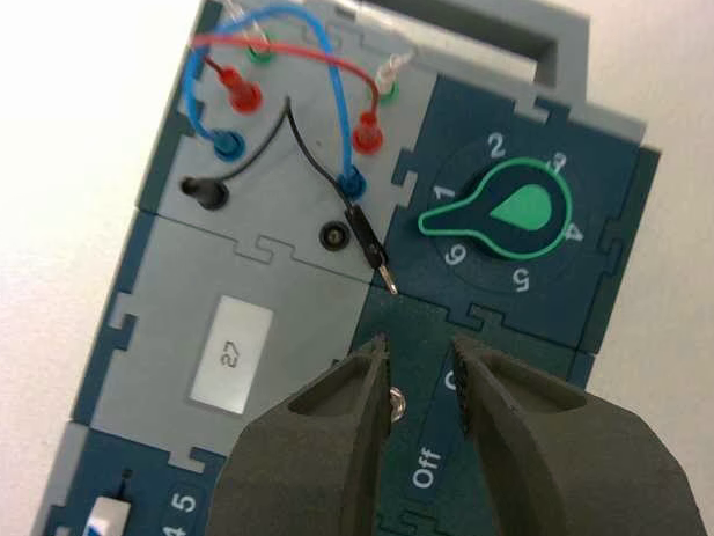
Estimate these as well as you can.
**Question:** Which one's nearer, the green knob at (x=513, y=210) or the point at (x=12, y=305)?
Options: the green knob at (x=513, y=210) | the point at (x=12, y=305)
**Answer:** the green knob at (x=513, y=210)

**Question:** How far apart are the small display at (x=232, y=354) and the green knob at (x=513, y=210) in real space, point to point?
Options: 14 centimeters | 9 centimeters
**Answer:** 14 centimeters

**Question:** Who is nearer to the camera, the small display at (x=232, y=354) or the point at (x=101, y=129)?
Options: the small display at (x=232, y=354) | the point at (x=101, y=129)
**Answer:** the small display at (x=232, y=354)

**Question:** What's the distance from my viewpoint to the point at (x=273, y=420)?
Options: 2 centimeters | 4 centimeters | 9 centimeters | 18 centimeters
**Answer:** 9 centimeters

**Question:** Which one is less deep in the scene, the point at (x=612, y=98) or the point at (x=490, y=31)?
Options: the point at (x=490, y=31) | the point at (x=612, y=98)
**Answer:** the point at (x=490, y=31)

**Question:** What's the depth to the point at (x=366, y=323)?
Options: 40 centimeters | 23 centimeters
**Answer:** 23 centimeters

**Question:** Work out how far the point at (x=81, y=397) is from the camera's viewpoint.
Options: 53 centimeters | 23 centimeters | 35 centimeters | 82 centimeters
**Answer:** 23 centimeters

